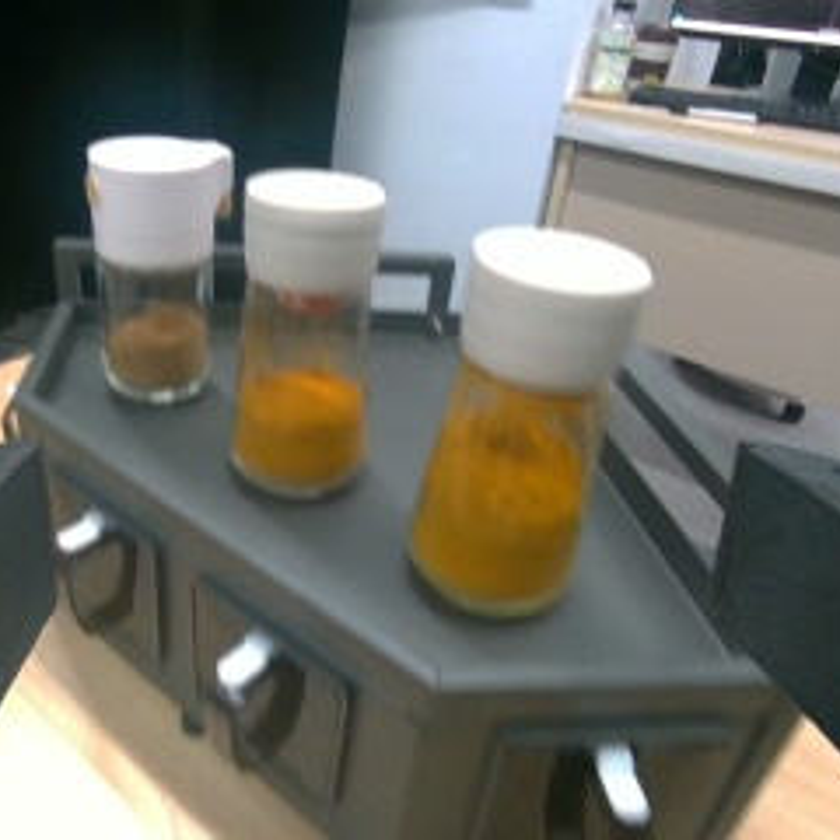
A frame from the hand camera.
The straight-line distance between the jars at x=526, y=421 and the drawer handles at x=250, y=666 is 13.7 centimetres.
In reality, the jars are 5.0 centimetres wide.
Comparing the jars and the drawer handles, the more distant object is the drawer handles.
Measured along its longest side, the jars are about 14.1 centimetres.
